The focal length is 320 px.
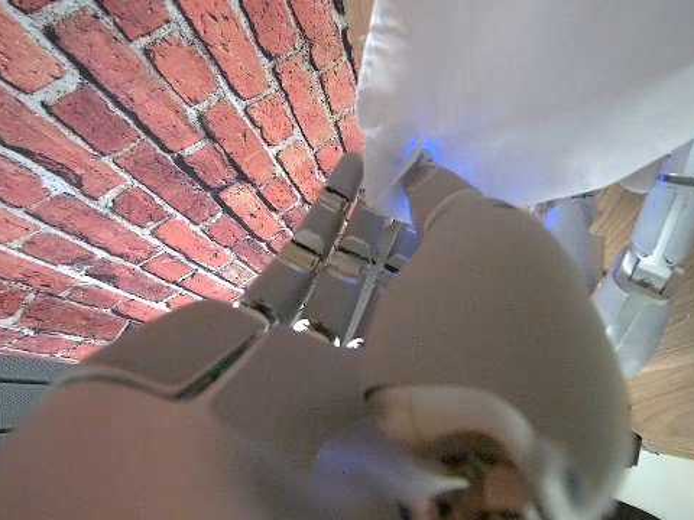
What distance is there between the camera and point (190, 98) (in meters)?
0.52

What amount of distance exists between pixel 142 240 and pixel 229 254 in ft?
0.58

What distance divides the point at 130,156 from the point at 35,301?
1.101 feet

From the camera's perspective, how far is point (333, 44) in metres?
0.56

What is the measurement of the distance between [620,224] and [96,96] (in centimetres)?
61.6

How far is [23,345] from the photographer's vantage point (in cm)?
72.7

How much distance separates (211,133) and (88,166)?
6.71 inches

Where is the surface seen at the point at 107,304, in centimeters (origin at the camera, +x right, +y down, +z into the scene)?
(-48.8, 8.7, 75.2)

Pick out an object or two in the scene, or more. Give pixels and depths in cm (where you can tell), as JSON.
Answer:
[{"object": "brick wall", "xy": [101, 145], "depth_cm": 51.8}, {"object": "cloth", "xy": [577, 87]}]

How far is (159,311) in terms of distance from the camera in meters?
0.85

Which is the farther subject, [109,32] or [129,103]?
[129,103]

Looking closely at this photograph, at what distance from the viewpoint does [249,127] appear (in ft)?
1.97

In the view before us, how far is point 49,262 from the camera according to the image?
2.047 feet

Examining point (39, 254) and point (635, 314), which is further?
point (39, 254)

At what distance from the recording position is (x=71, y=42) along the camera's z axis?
0.42 meters

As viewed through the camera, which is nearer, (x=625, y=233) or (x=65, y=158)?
(x=625, y=233)

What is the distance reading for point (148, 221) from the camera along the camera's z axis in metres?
0.65

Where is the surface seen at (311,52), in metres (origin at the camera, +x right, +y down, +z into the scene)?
(-0.053, -0.315, 0.556)
